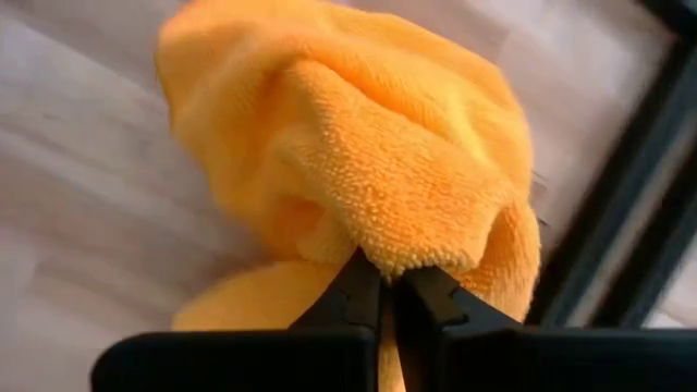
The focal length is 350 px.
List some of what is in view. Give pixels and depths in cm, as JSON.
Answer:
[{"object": "orange towel", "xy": [419, 253], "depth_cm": 8.5}]

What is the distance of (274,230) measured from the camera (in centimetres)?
14.0

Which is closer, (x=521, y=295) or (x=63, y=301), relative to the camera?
(x=521, y=295)

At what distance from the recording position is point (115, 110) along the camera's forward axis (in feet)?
0.551

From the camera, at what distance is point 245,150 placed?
0.132 metres

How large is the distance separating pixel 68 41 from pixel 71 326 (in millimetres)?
139

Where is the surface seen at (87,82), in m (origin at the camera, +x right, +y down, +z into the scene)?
(-0.125, -0.053, 0.164)

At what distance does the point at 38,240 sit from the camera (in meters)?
0.169

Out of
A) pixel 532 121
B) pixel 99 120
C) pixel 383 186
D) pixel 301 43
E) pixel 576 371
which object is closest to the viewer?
pixel 576 371

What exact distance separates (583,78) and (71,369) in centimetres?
33.6

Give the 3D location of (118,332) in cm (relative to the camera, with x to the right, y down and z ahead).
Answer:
(-12.5, 7.2, 18.4)

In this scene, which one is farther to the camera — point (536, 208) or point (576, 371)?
point (536, 208)

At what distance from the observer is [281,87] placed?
0.115 meters

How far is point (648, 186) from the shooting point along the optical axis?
229 mm

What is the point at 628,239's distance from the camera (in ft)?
0.772

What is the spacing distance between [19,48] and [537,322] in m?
0.316

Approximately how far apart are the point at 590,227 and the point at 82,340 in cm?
30.3

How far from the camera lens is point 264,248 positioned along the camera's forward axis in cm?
19.2
